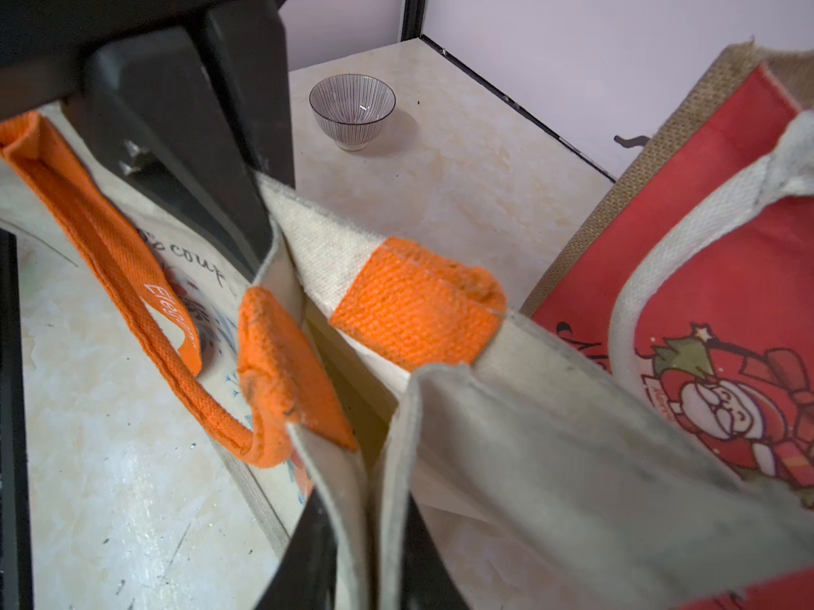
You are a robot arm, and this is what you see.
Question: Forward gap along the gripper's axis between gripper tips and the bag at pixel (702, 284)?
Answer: 0.112 m

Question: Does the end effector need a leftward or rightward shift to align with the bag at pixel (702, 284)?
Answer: right

